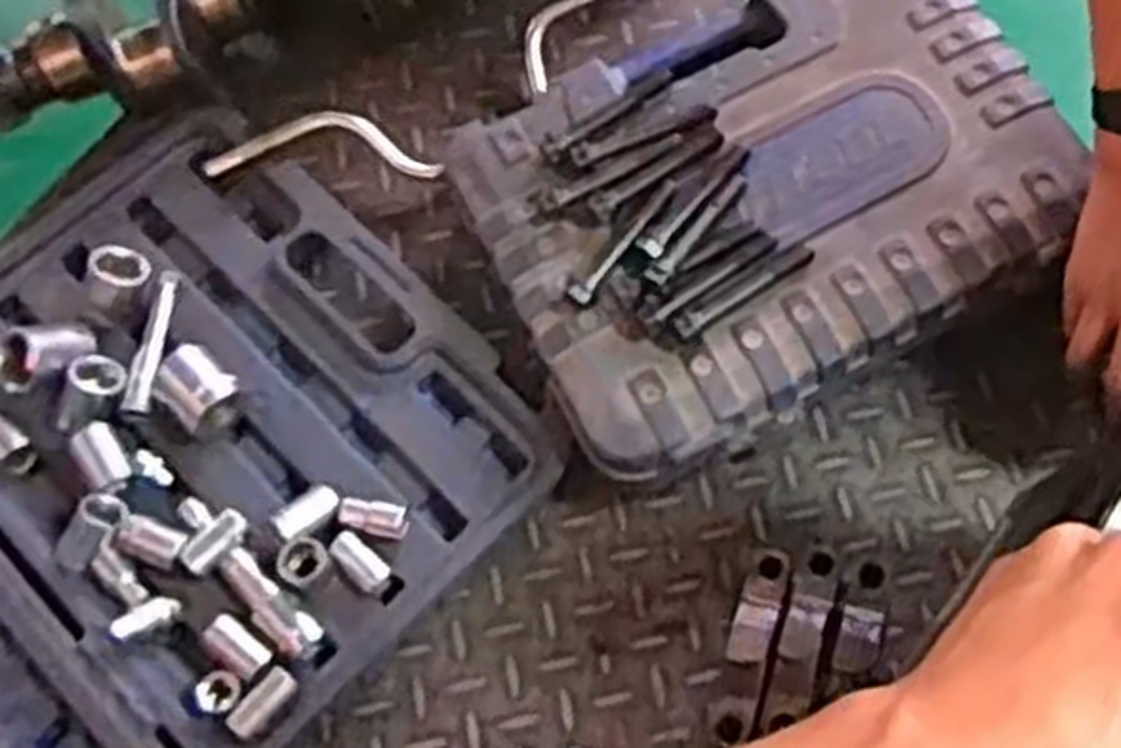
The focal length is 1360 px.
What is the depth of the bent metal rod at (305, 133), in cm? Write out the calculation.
Endpoints: (203, 164), (444, 170)
Actual size ≈ 16.8 cm
Apparent size = sqrt((444 - 203)^2 + (170 - 164)^2) = 241 px
Depth = focal length * actual size / apparent size = 1360 * 16.8 / 241 = 94.8 cm
